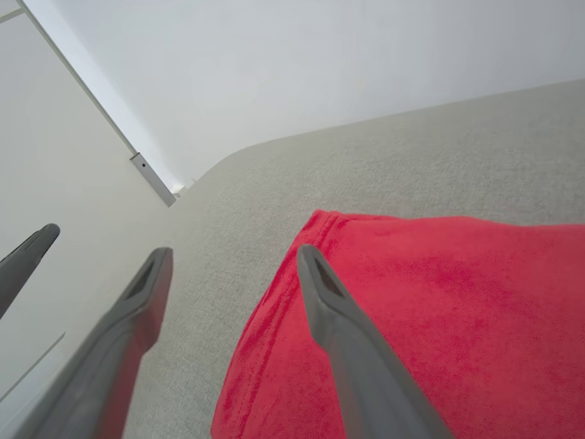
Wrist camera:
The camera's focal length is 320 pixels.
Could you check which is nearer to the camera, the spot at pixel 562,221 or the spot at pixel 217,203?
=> spot at pixel 562,221
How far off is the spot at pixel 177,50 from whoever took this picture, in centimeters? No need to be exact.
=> 77
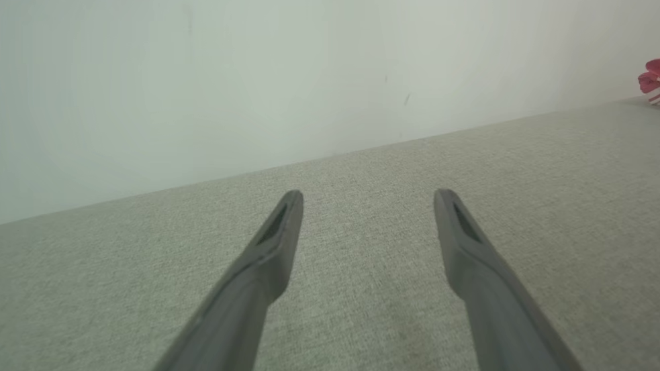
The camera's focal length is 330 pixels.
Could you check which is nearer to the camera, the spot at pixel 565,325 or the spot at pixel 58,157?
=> spot at pixel 565,325
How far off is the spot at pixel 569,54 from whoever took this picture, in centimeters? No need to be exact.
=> 52
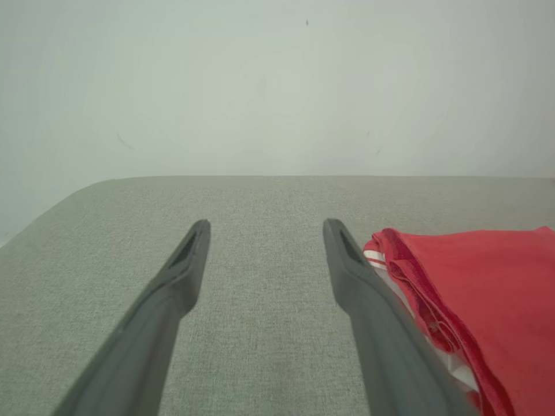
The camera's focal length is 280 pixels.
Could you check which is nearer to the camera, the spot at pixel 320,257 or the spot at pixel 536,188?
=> spot at pixel 320,257
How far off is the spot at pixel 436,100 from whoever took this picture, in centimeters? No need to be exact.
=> 63
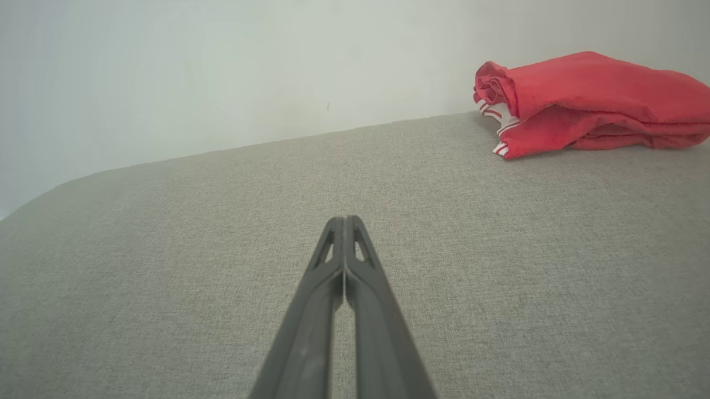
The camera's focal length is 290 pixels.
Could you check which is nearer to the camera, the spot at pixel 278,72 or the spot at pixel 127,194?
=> spot at pixel 127,194
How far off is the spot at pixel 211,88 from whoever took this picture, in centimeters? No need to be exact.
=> 61
